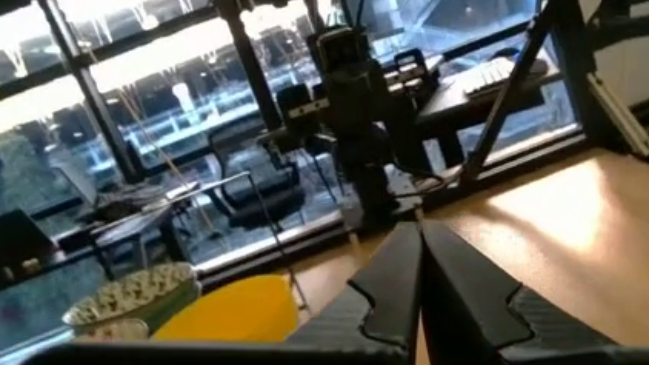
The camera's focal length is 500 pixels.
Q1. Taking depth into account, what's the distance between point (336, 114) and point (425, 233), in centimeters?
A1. 51.8 centimeters

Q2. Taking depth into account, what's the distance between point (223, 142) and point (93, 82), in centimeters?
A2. 87.4 centimeters

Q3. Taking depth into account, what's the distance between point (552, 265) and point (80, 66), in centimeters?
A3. 330.5 centimeters

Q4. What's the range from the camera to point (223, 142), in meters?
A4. 3.284 meters

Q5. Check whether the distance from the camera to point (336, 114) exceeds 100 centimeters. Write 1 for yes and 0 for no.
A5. 0

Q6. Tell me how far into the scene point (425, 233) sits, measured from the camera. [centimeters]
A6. 9.5 centimeters

